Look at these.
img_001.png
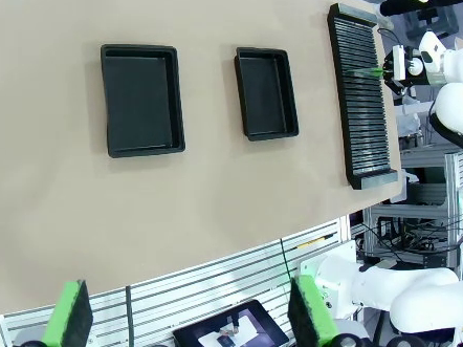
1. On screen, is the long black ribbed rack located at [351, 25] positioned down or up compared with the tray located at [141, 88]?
up
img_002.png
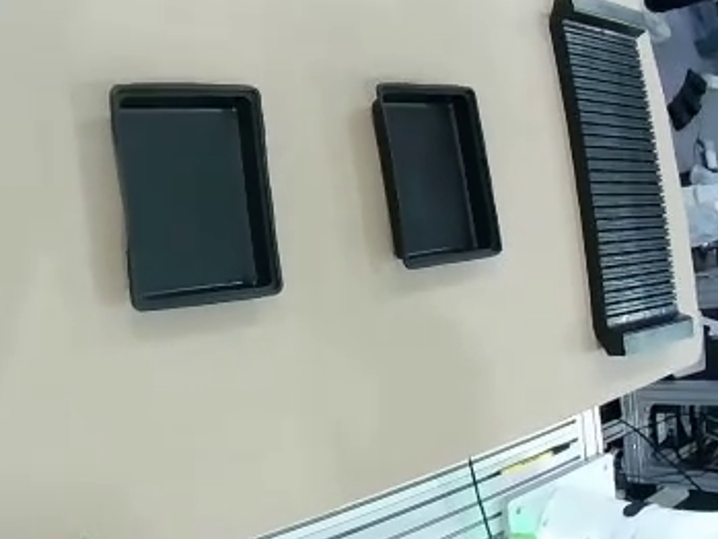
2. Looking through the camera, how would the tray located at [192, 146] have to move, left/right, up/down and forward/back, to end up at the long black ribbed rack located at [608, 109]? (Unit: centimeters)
right 51.6 / up 13.4 / forward 27.2
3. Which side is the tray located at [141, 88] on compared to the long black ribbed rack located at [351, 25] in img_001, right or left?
left
